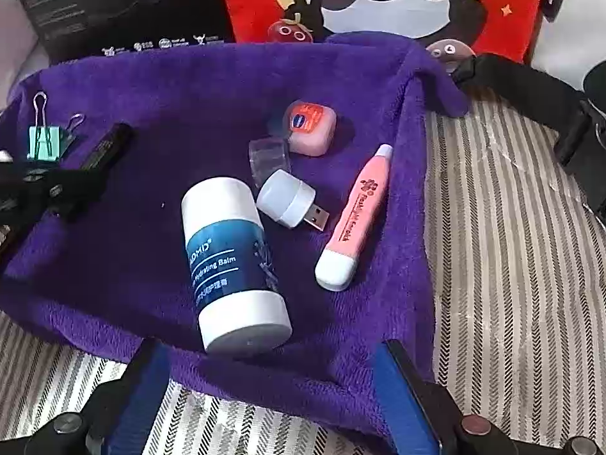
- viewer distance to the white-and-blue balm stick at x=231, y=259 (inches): 6.1
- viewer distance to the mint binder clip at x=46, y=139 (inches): 10.3
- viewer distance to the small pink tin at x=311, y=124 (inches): 8.3
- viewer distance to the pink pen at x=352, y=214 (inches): 7.2
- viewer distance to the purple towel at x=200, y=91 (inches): 10.5
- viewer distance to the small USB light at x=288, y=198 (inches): 7.2
